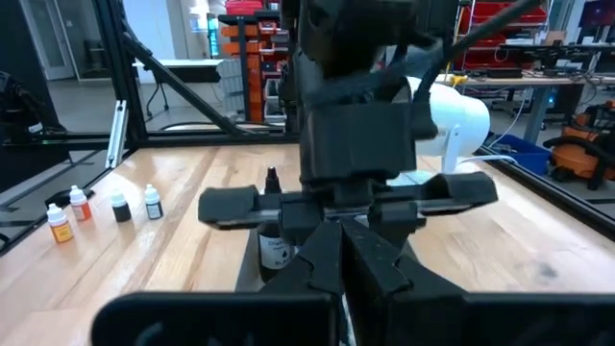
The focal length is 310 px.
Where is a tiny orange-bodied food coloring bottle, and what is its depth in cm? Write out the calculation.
Location: (56, 216)
Edges: (51, 203), (65, 240)
Size in the image = √((65 − 51)² + (240 − 203)²) = 40 px
True size ≈ 4.8 cm
Depth = focal length × true size ÷ size in the image = 310 × 4.8 ÷ 40 = 37.2 cm
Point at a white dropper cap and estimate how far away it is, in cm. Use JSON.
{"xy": [152, 197], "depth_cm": 41.8}
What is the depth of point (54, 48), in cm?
415.3
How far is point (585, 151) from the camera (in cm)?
215.8
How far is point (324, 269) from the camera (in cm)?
6.7
